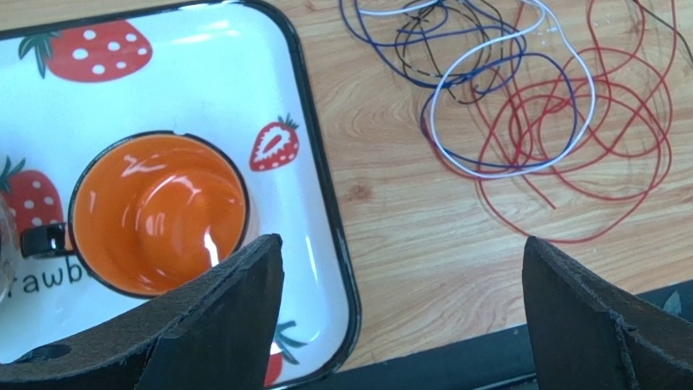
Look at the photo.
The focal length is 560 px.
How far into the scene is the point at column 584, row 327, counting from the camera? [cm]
9.5 centimeters

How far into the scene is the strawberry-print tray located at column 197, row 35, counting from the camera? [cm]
39.8 centimeters

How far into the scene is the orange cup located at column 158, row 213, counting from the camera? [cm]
32.7 centimeters

